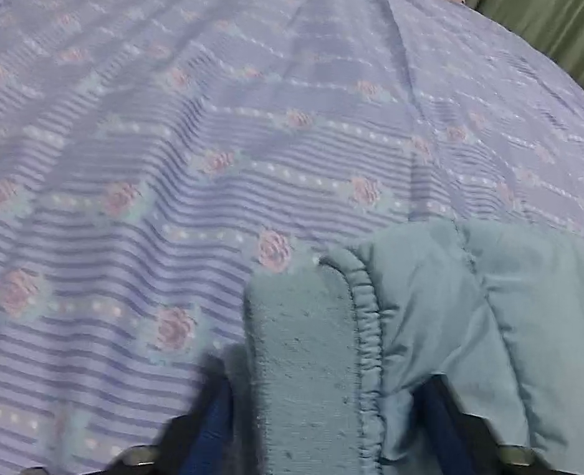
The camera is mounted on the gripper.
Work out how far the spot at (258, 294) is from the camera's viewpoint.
11.3 cm
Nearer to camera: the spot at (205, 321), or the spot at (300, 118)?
the spot at (205, 321)
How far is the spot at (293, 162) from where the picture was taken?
21.7 cm
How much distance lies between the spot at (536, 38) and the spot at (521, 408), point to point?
218.2 cm
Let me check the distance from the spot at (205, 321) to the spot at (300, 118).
15.3 cm
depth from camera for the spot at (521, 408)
10.5 cm
